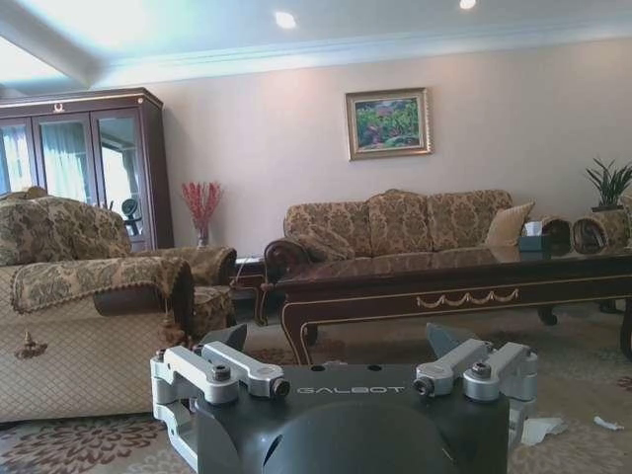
The camera is separated from the spot at (x=267, y=166) by 3.71 metres.
The camera sees the spot at (x=266, y=214) at a depth of 3.72 metres.
The spot at (x=608, y=30) appears at a camera distance of 3.62 metres.
The distance separating the spot at (x=266, y=214) and the spot at (x=466, y=52) is roughly 2.44 metres.
From where the picture was taken, the spot at (x=364, y=148) is about 3.69 metres away.
